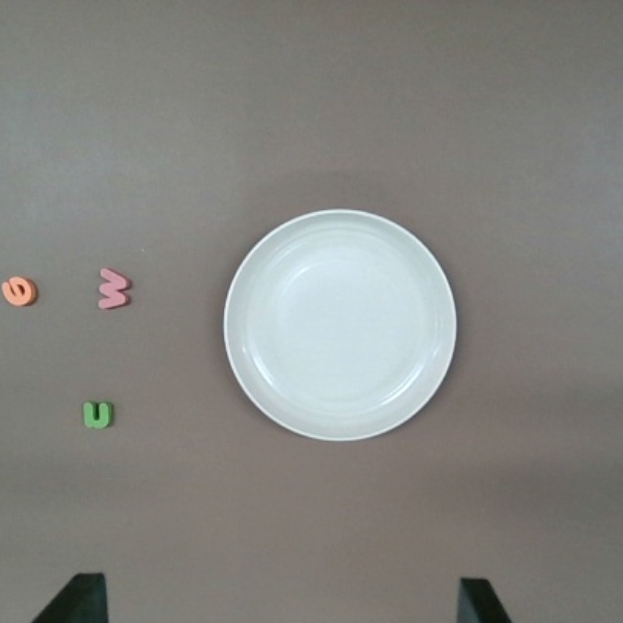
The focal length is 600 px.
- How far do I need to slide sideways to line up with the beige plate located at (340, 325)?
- Right: 27 millimetres
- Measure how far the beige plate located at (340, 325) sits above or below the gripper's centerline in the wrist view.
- Up: 59 millimetres
